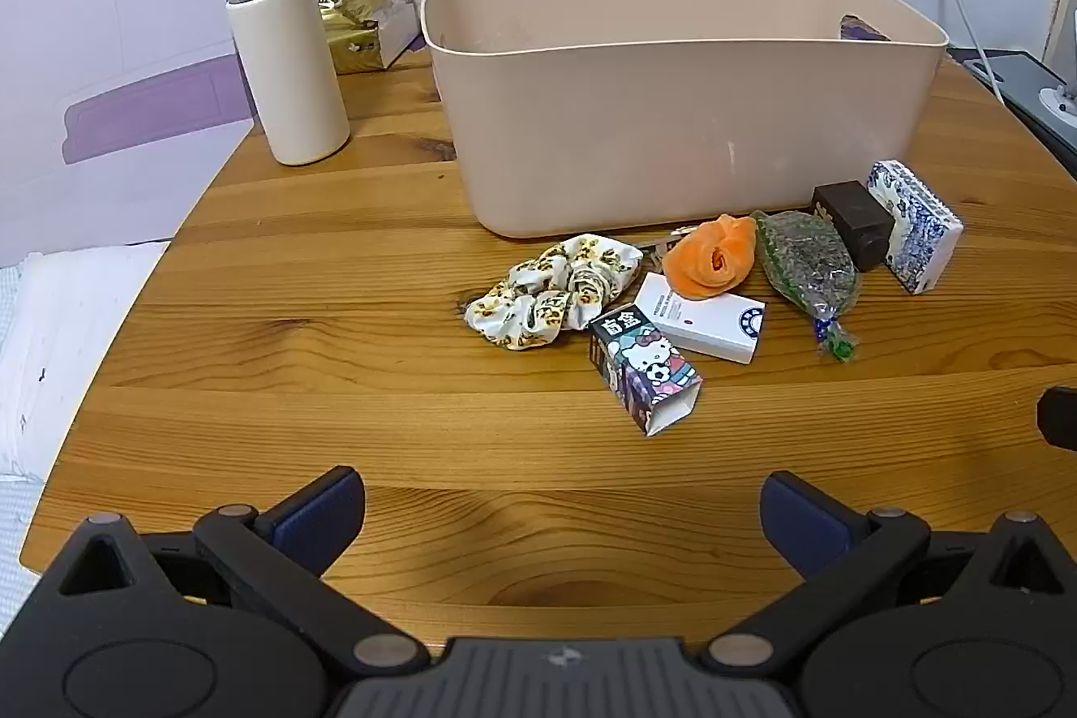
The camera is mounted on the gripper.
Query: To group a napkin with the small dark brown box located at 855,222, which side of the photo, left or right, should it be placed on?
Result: right
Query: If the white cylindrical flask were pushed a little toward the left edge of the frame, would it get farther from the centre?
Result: yes
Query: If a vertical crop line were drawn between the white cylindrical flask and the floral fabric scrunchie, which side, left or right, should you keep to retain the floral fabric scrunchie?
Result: right
